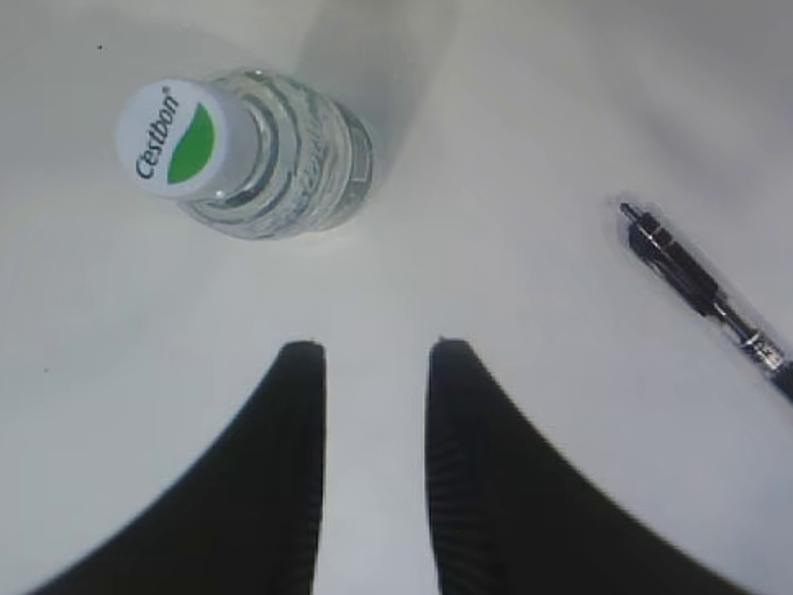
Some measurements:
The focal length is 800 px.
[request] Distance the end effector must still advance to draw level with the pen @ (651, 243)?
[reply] 21.3 centimetres forward.
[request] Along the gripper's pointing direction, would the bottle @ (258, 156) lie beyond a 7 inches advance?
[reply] No
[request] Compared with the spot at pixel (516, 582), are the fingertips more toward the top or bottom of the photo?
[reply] The fingertips are nearer the top of the photo than the spot at pixel (516, 582).
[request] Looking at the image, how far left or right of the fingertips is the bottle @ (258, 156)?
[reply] 3.1 centimetres to the left, approximately.
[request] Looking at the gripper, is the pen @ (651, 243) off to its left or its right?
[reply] I'm going with right.
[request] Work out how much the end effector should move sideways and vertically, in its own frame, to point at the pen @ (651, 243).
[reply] Shift 12.0 centimetres to the right and 7.3 centimetres down.
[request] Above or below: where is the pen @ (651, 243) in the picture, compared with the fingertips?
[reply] In the picture, the pen @ (651, 243) is above the fingertips.
